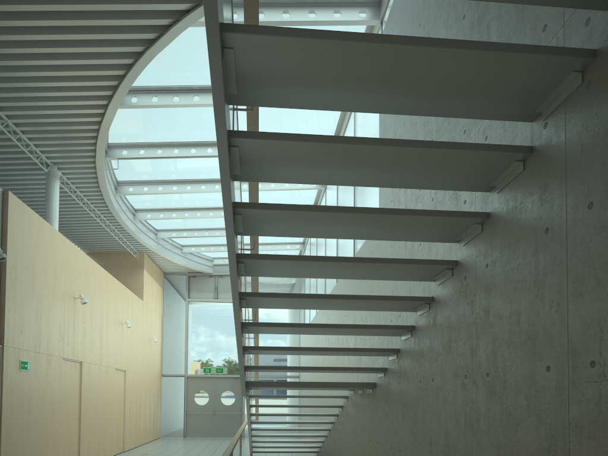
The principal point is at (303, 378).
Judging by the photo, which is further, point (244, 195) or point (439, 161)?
point (244, 195)

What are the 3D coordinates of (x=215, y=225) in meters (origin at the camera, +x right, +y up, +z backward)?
(-2.43, 4.23, -13.89)

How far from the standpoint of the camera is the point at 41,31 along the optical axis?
17.7 feet

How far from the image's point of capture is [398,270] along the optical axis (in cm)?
362

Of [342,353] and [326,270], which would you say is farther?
[342,353]

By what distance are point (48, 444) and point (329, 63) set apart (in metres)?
7.65

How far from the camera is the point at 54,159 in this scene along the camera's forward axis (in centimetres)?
833

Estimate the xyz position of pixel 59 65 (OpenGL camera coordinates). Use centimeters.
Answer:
(-292, 375, -603)

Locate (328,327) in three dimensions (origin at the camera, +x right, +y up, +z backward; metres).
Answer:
(0.21, 0.45, -4.37)

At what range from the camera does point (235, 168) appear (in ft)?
8.88

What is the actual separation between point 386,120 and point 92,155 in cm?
533

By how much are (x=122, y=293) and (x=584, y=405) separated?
11.8 m

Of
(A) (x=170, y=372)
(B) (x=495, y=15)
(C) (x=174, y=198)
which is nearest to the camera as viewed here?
(B) (x=495, y=15)

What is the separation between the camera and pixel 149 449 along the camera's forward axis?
1323cm

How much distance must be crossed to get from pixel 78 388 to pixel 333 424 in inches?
189

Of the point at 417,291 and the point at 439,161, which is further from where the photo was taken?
the point at 417,291

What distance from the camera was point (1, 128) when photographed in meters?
6.87

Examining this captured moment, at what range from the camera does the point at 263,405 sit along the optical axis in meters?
8.10

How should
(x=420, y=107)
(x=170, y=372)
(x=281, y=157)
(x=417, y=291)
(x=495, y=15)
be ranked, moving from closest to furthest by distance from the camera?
(x=420, y=107) < (x=281, y=157) < (x=495, y=15) < (x=417, y=291) < (x=170, y=372)

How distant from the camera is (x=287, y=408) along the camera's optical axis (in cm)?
1762

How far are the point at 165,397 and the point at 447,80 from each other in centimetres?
1611

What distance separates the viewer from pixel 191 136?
347 inches

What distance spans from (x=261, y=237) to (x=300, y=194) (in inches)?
141
